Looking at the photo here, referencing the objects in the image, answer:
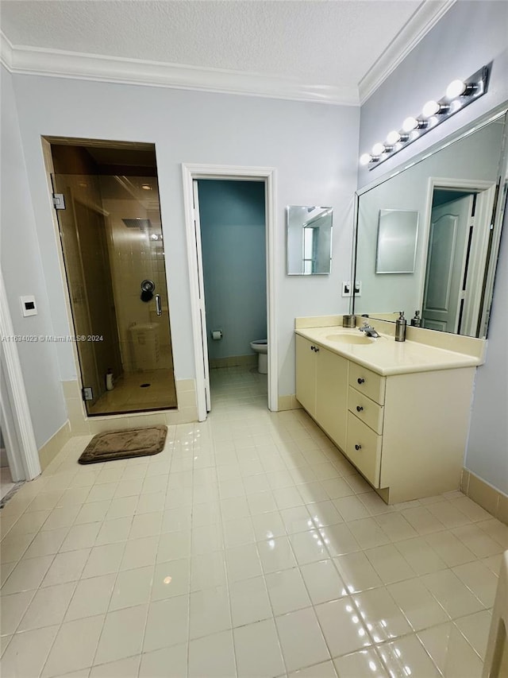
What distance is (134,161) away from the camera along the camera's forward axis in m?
2.79

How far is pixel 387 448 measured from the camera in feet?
4.53

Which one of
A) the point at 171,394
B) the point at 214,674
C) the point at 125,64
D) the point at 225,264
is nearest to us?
the point at 214,674

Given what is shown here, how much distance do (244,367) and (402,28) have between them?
11.1 ft

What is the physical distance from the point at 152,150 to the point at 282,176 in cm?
100

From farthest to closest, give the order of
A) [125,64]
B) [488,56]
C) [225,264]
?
[225,264], [125,64], [488,56]

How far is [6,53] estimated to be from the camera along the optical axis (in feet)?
5.46

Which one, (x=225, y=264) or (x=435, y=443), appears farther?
(x=225, y=264)

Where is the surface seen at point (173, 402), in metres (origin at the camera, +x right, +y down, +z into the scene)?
(-0.72, 0.57, 2.46)

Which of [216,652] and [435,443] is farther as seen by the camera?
[435,443]

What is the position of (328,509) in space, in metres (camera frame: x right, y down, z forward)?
(0.39, 0.89, 1.44)

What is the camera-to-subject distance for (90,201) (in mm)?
2605

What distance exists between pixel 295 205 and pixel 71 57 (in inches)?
68.1

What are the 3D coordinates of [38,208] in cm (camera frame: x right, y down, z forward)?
(-150, -91, 192)

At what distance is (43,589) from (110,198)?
3055mm

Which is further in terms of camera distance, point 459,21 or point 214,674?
point 459,21

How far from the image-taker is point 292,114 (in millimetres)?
2105

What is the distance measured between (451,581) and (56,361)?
2.61 m

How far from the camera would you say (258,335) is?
404 centimetres

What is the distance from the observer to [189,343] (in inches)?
89.8

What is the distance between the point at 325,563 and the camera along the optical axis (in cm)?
116

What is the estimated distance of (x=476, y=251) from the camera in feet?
4.55

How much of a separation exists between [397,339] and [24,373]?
2.42m
